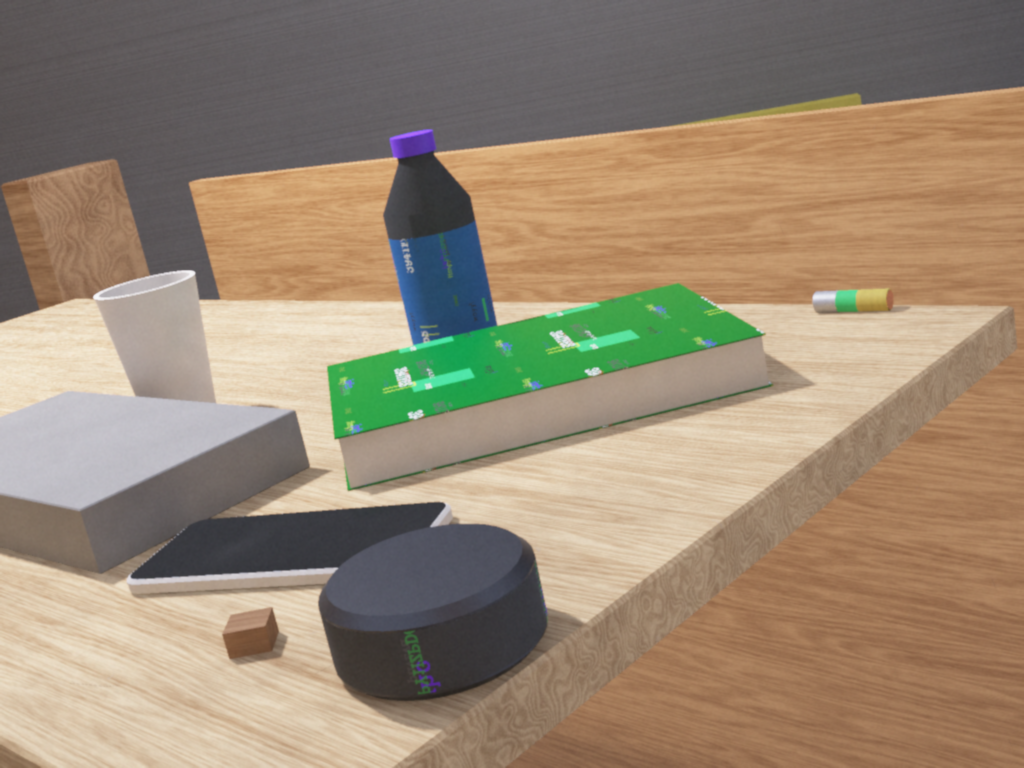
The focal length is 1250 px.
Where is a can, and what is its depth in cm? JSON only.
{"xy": [433, 611], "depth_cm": 44.3}
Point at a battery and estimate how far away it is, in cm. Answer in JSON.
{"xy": [853, 300], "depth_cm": 81.3}
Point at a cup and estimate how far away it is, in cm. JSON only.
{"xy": [160, 336], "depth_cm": 84.4}
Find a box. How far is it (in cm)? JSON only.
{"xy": [132, 471], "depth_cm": 67.4}
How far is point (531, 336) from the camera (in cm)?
80.2
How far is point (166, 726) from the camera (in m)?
0.473
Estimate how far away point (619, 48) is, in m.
2.904
